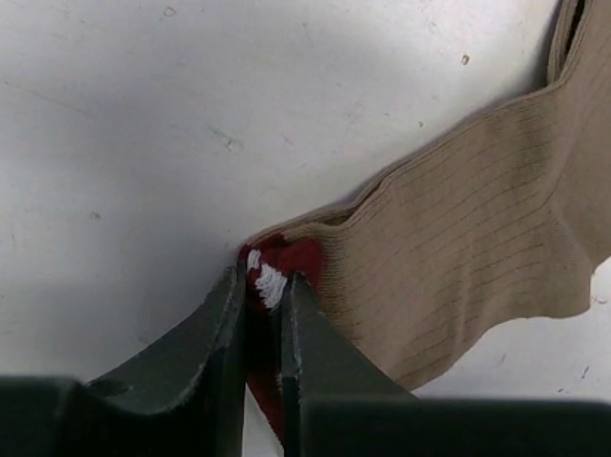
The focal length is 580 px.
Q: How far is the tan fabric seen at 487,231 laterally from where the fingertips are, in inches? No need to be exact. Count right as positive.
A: +3
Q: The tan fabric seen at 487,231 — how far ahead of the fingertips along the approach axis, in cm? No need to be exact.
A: 4
